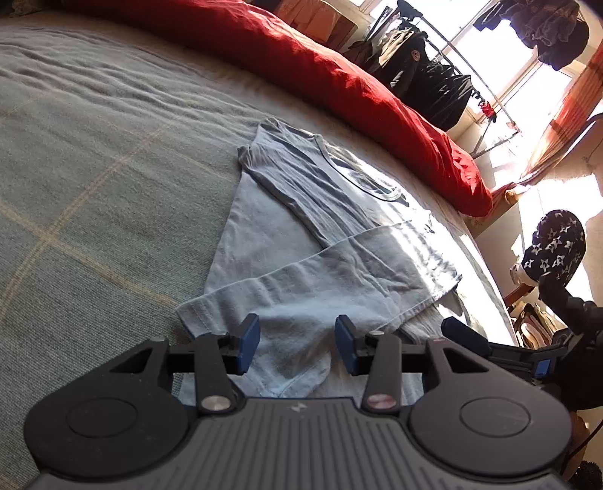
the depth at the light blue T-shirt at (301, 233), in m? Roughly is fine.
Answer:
Looks like 0.26 m.
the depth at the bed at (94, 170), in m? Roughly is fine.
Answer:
Looks like 0.17 m.
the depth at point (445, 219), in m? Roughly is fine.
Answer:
Looks like 0.71 m.
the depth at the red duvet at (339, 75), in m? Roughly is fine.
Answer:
Looks like 0.60 m.
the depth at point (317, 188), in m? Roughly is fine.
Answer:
Looks like 0.33 m.
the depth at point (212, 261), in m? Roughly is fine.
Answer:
Looks like 0.19 m.
